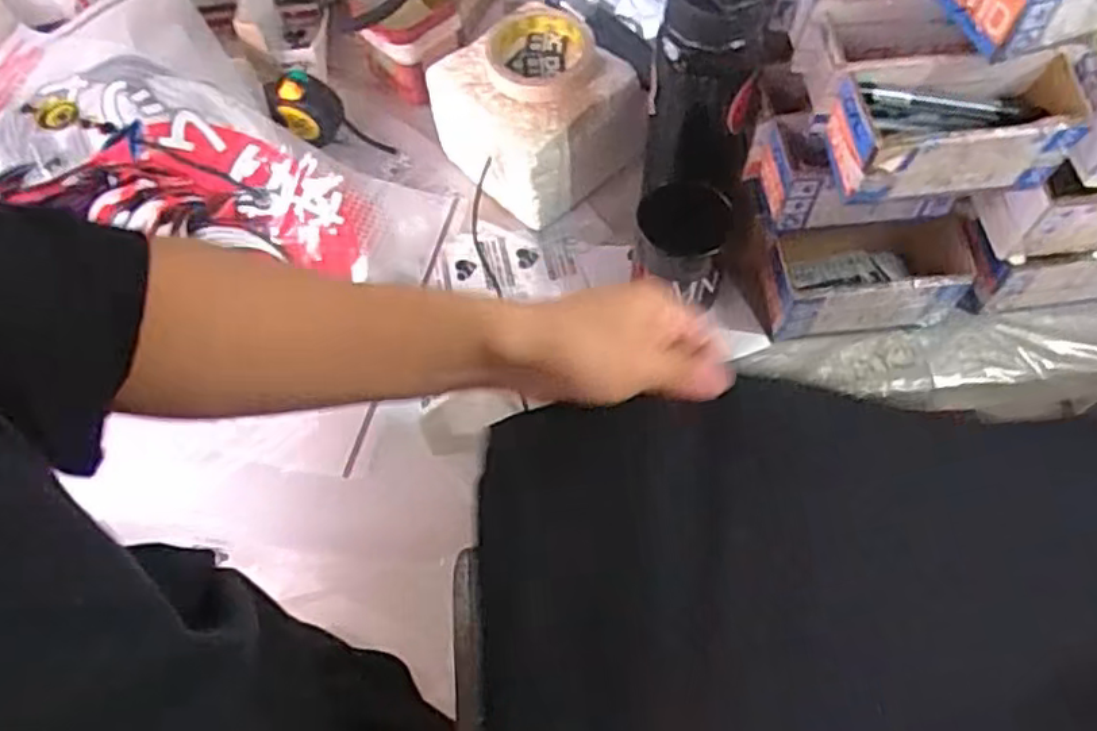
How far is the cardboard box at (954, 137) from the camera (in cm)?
56.6
